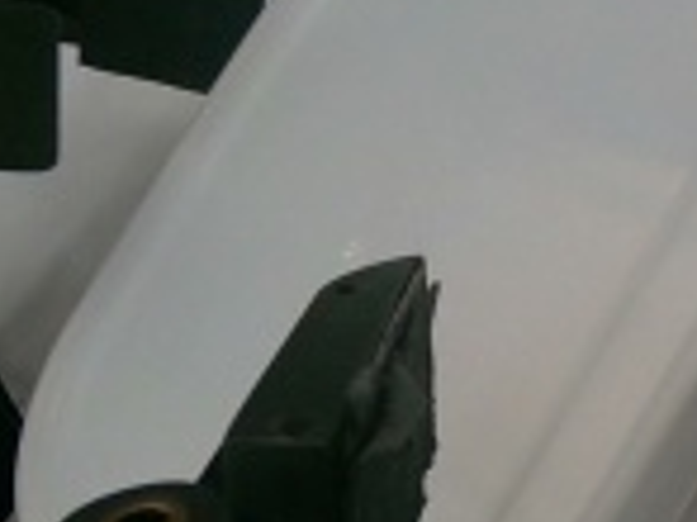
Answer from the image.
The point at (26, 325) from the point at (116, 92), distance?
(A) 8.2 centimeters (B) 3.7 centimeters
A

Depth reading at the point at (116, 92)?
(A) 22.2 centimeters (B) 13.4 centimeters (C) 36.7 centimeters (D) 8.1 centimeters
C

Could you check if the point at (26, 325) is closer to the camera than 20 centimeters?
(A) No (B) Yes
A

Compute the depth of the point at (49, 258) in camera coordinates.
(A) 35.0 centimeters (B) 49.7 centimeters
A

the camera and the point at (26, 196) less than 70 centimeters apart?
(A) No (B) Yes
B

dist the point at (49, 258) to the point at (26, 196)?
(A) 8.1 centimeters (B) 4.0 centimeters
B

